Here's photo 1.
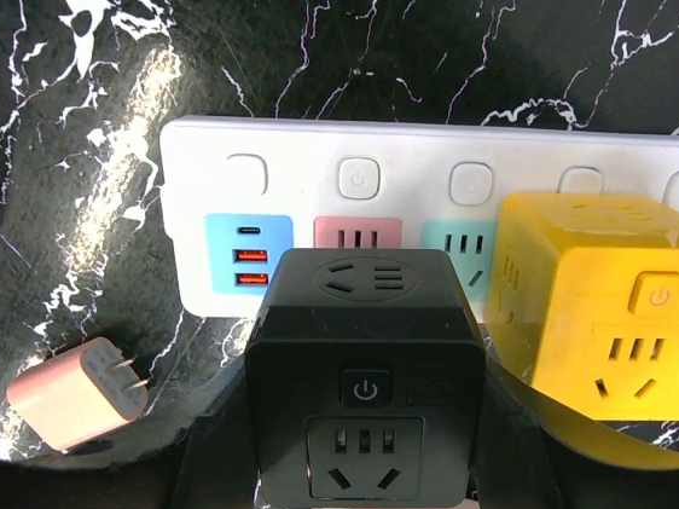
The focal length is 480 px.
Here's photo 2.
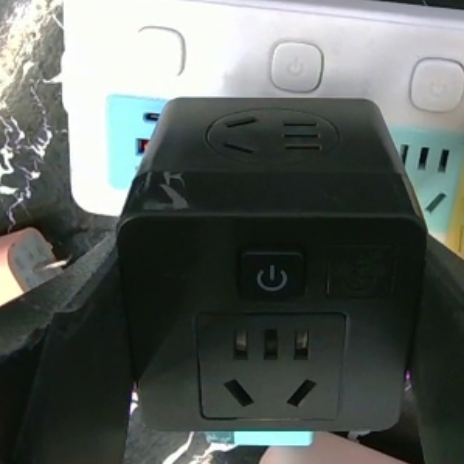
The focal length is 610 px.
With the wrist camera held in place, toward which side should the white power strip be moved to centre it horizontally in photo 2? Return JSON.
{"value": "left"}
